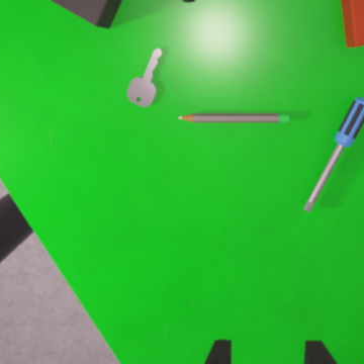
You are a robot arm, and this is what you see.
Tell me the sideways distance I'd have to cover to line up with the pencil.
Left: 0.5 in

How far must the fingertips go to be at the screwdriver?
Approximately 10.7 in

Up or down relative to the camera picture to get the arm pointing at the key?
Up

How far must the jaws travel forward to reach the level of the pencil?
Approximately 10.3 in

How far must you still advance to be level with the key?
Approximately 10.4 in

